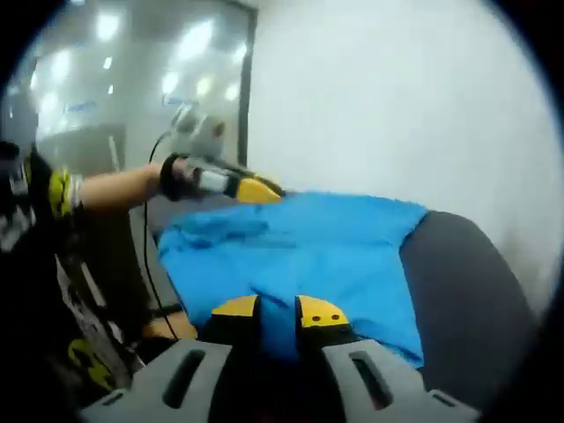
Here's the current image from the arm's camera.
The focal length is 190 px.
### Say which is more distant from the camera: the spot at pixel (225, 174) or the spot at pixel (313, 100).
The spot at pixel (313, 100).

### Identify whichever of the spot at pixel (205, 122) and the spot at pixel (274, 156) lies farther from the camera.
The spot at pixel (274, 156).

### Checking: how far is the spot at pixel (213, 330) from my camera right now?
0.066 meters.

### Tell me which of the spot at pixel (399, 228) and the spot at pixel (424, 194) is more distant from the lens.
The spot at pixel (424, 194).

